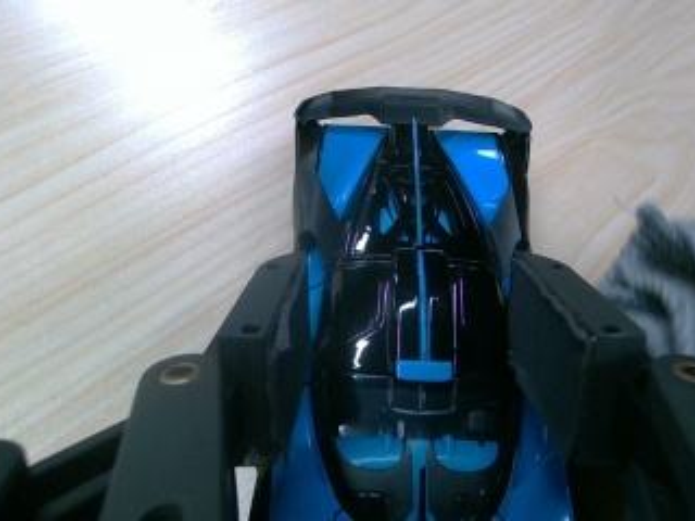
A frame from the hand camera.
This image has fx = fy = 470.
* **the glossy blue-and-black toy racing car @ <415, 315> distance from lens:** 8.8 cm
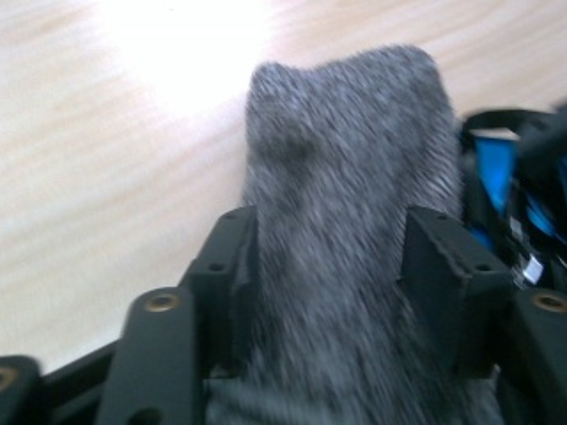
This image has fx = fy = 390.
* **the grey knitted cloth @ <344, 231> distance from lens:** 9.7 cm
